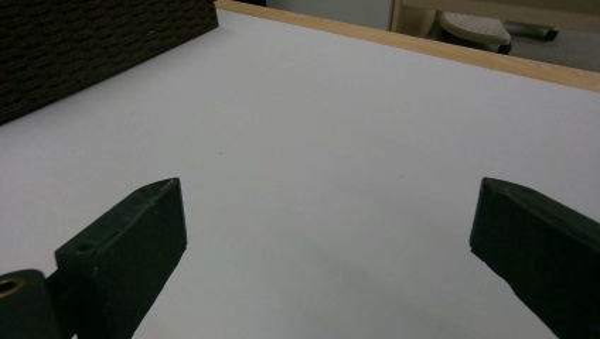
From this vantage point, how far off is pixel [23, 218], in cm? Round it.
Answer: The camera is 25 cm from pixel [23, 218].
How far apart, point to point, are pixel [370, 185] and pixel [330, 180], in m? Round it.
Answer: About 0.03 m, straight-line.
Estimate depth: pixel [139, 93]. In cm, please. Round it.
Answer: It's roughly 38 cm from the lens.
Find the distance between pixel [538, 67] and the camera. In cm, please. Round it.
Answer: Roughly 39 cm.
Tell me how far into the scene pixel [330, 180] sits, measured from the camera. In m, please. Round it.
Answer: 0.26 m, roughly.
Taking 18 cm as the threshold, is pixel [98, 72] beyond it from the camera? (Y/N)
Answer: Y
